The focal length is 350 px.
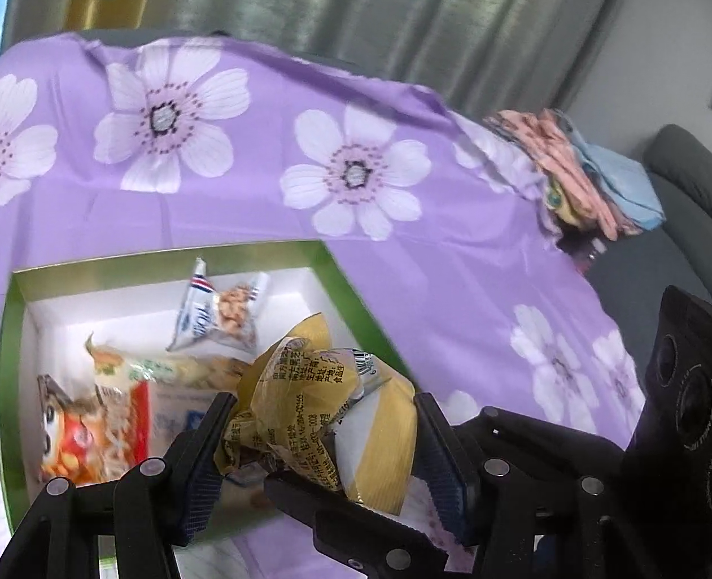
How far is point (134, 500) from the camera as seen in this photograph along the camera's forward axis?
55 mm

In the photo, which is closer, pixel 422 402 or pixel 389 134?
pixel 422 402

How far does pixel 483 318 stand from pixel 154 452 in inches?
16.34

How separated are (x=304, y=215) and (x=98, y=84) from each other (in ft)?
1.145

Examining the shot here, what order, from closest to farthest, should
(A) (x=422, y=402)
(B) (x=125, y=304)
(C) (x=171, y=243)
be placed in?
(A) (x=422, y=402), (B) (x=125, y=304), (C) (x=171, y=243)

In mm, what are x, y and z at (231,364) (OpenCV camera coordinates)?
(-84, 51, 221)

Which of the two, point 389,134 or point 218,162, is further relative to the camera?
point 389,134

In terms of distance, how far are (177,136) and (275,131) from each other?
0.138 m

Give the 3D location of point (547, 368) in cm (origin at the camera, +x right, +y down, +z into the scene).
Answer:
(27.9, 10.9, 43.9)

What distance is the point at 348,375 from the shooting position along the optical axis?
115mm

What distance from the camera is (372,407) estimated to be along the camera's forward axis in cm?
10.8

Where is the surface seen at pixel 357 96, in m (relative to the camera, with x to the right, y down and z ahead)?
(0.008, -0.290, 0.466)

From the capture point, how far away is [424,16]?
0.769 m

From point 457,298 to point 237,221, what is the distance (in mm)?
302

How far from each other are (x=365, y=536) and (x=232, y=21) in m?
0.965

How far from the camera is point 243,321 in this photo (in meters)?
0.260

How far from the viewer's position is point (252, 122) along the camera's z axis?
43.0 cm

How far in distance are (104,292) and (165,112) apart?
28.3 centimetres

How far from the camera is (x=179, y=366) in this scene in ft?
0.669

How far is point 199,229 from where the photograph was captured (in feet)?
1.202

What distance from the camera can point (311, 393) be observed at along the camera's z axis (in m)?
0.107

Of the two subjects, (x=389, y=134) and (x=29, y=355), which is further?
(x=389, y=134)

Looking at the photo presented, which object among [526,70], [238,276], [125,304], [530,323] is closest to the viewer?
[125,304]
